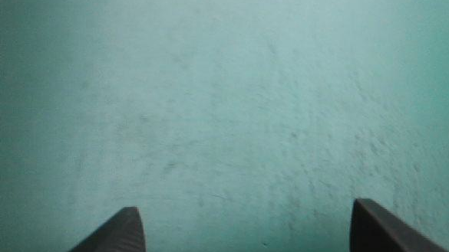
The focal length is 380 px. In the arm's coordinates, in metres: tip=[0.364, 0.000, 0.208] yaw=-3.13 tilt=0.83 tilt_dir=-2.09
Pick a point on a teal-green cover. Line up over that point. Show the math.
Teal-green cover: pixel (246, 82)
Where the gripper would land: (134, 249)
Error right in the picture ≈ 0.088 m
Error up in the picture ≈ 0.138 m
Picture right, in the arm's axes = (cos(yaw), sin(yaw)) = (cos(-3.13), sin(-3.13)) = (-1.000, -0.012)
Picture up, in the arm's axes = (-sin(yaw), cos(yaw)) = (0.012, -1.000)
Move = error right × picture right + error up × picture up = 0.088 × (-1.000, -0.012) + 0.138 × (0.012, -1.000) = (-0.086, -0.139) m
Target = tip + move = (0.364, 0.000) + (-0.086, -0.139) = (0.278, -0.139) m
Length of the move = √((-0.086)² + (-0.139)²) = 0.163 m
Lined up before moving (within 0.02 m)? 0.163 ≥ 0.02, so no
